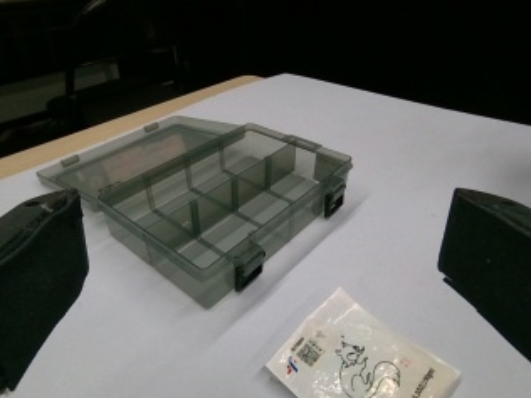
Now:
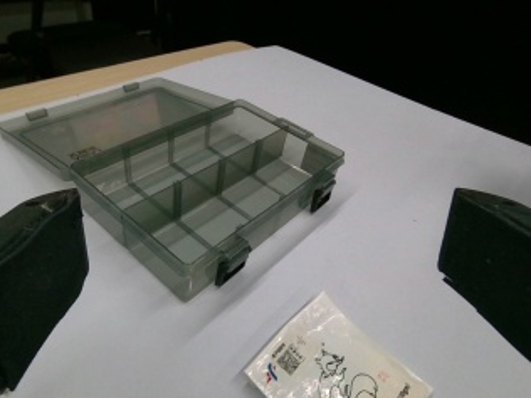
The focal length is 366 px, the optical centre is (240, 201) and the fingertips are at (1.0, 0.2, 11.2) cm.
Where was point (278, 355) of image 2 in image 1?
[298, 348]
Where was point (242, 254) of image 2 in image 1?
[257, 258]
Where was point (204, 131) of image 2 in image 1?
[218, 156]
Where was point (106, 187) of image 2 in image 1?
[133, 215]
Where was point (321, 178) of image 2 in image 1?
[330, 183]
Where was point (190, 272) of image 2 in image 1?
[207, 277]
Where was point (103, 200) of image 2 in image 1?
[130, 225]
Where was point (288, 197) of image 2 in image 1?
[296, 203]
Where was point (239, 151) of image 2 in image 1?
[249, 168]
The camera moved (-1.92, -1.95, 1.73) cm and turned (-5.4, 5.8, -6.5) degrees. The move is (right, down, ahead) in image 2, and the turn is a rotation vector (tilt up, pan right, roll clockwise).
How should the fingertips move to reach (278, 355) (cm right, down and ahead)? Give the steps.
Match in image 1: (298, 348)
Lens distortion: small
With the camera's turn undone = (298, 348) rotated by (5.4, -5.8, 6.5) degrees = (245, 312)
Disparity in y = 312 - 355 = -43 px
Pixels from centre = 312 - 201 = 111 px
Depth = (focal length · move down - pixels from centre · move ahead) / disparity = (366 · (-1.95) - 111 · 1.73) / (-43) = (-713.7 - 192.03) / (-43) = -905.73 / (-43) = 21.1 cm
Right of the camera = (x - centre x) · depth / focal length = (278 - 240) · 21.1 / 366 = 2.2 cm
Down from the camera = (y - centre y) · depth / focal length = (355 - 201) · 21.1 / 366 = 8.9 cm
From the fingertips = (right, down, depth) - fingertips = (2.2, 8.9, 21.1) - (1.0, 0.2, 11.2) = (1.2, 8.7, 9.9) cm
Would the fingertips close on that exact spot? no
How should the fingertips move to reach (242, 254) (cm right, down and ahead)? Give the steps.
Match in image 1: (257, 258)
Lens distortion: small
With the camera's turn undone = (257, 258) rotated by (5.4, -5.8, 6.5) degrees = (215, 223)
Disparity in y = 223 - 254 = -31 px
Pixels from centre = 223 - 201 = 22 px
Depth = (focal length · move down - pixels from centre · move ahead) / disparity = (366 · (-1.95) - 22 · 1.73) / (-31) = (-713.7 - 38.06) / (-31) = -751.76 / (-31) = 24.3 cm
Right of the camera = (x - centre x) · depth / focal length = (242 - 240) · 24.3 / 366 = 0.1 cm
Down from the camera = (y - centre y) · depth / focal length = (254 - 201) · 24.3 / 366 = 3.5 cm
From the fingertips = (right, down, depth) - fingertips = (0.1, 3.5, 24.3) - (1.0, 0.2, 11.2) = (-0.9, 3.3, 13.1) cm
Would the fingertips close on that exact spot? no
